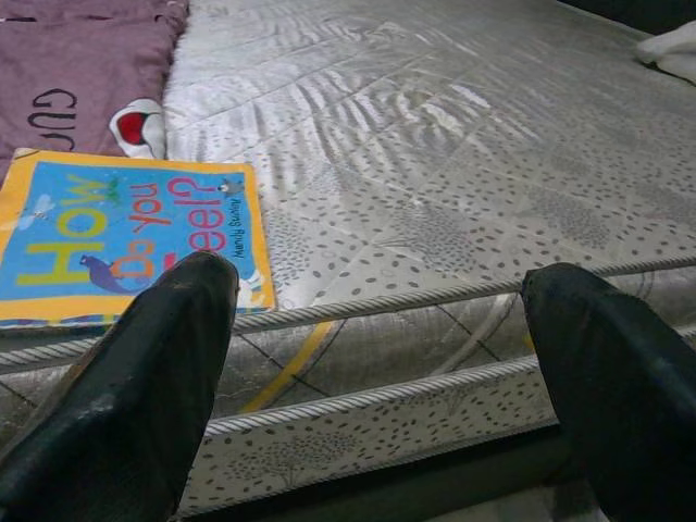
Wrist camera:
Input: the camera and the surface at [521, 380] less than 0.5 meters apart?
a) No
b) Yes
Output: b
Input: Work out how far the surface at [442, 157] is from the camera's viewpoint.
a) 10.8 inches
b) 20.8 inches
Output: b
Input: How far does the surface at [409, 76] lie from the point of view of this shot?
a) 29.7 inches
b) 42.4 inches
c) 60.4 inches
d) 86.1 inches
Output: a
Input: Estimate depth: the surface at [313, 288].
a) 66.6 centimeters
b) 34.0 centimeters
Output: b
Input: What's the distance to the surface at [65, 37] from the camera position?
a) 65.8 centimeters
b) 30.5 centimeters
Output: a
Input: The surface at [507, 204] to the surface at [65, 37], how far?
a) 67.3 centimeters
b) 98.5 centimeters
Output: a
